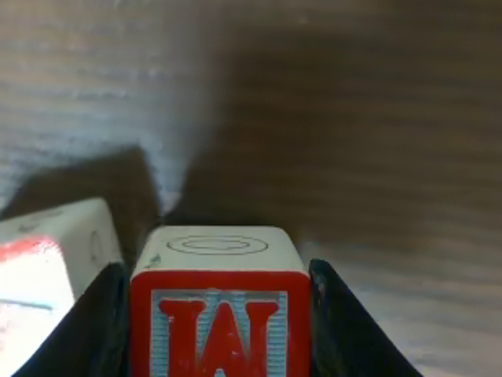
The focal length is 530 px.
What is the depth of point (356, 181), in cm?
11.6
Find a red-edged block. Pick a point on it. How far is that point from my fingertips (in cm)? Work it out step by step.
Where the fingertips would meet: pixel (208, 309), depth ≈ 9.5 cm
Red-edged block: pixel (220, 280), depth ≈ 7.9 cm
Forward = object depth - fingertip depth = 7.9 - 9.5 = -1.6 cm
Right of the fingertips ≈ 0.2 cm
Down from the fingertips ≈ -1.0 cm
Total distance = √(forward² + right² + down²) = √((-1.6)² + 0.2² + (-1.0)²) = 1.9 cm
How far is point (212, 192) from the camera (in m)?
0.12
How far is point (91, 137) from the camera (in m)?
0.12
